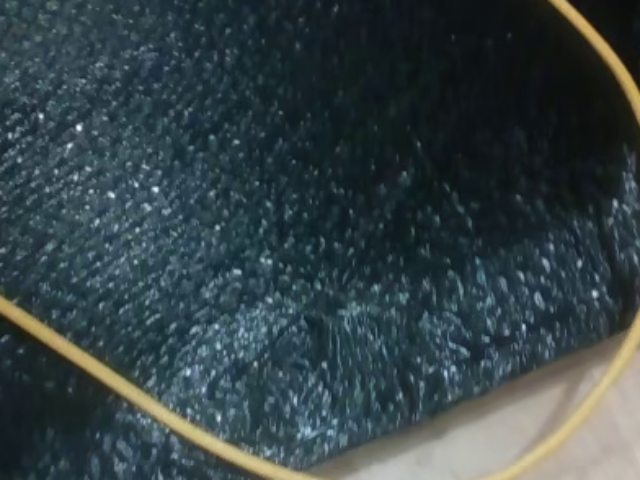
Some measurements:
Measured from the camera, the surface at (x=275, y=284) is 17.3 in away.
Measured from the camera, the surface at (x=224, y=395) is 16.4 in away.
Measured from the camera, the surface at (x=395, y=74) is 19.1 in away.
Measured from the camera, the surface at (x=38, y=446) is 15.8 in away.
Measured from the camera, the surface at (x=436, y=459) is 18.7 in away.
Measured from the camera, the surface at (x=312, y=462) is 16.3 in away.
